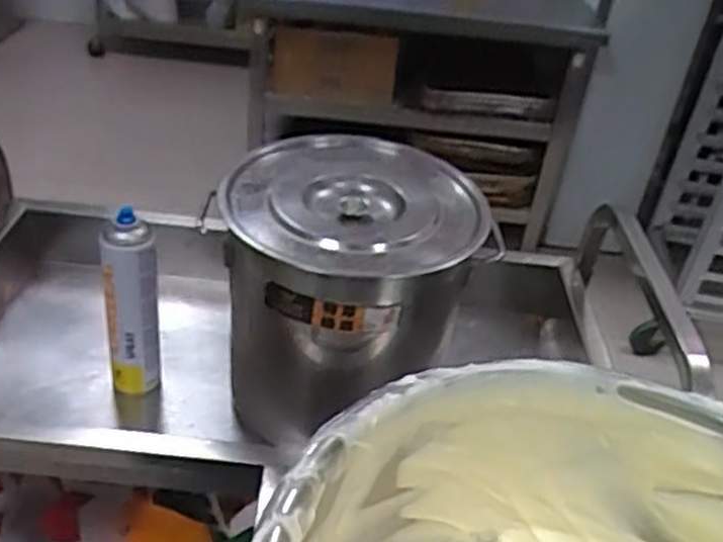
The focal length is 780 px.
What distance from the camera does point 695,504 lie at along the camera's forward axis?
1.755 feet

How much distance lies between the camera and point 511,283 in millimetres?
1280

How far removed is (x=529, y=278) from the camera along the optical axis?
128.6 cm

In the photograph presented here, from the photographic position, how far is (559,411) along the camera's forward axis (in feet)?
1.73

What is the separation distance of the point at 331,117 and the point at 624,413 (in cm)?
216.1

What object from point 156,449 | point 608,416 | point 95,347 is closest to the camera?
point 608,416

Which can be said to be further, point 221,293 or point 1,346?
point 221,293

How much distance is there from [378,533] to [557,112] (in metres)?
2.48

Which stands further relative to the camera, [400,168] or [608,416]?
[400,168]

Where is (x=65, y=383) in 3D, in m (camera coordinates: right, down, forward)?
(-0.394, 0.150, 1.024)

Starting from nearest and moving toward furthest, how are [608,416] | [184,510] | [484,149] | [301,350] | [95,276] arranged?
[608,416]
[301,350]
[95,276]
[184,510]
[484,149]

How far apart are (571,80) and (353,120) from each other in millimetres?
811

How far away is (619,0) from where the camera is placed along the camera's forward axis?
8.815ft

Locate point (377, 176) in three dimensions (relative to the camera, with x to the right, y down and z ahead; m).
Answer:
(0.021, -0.121, 1.002)

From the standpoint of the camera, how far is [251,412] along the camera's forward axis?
1.05 m

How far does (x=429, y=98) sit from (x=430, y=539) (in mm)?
2146

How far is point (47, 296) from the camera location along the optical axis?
113.4cm

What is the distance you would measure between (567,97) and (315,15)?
97.5 centimetres

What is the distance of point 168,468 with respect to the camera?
2.749ft

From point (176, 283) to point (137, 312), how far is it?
28.5 cm

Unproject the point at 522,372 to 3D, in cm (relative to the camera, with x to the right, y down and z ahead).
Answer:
(10.6, 6.7, 51.5)

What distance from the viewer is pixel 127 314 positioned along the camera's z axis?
0.95 metres

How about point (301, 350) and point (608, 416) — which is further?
point (301, 350)
